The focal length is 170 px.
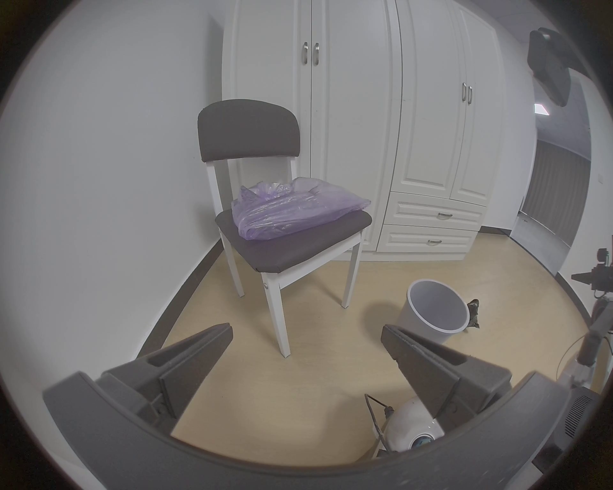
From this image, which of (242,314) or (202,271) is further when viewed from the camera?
(202,271)

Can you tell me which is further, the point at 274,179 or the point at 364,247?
the point at 364,247

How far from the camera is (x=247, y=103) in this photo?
0.43 m

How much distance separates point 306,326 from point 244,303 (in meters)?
0.31

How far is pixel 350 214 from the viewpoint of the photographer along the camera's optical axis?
44.8cm

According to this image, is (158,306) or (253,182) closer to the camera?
(158,306)

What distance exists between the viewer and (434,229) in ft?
2.77

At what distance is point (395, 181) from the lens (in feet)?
2.37

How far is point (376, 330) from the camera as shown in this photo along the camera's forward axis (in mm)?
601

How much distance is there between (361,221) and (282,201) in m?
0.24

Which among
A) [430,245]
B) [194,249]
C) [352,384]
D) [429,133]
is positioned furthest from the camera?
[430,245]

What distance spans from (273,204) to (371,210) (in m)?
0.65

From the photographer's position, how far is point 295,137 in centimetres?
59.5

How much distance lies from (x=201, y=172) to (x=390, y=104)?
3.365ft

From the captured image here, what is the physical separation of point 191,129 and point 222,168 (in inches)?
10.90

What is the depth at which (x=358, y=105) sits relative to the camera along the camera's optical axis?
54.9 cm

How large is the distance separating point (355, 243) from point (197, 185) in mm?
869

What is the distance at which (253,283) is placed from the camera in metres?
0.84

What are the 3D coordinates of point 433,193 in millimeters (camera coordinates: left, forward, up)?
(-687, 731, 284)

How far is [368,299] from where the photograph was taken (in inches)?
29.41

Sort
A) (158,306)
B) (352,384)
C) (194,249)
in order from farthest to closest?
(194,249) → (158,306) → (352,384)

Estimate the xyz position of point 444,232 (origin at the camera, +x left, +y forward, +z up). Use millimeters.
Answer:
(-866, 848, 86)

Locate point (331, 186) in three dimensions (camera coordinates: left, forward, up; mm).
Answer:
(-76, 483, 180)
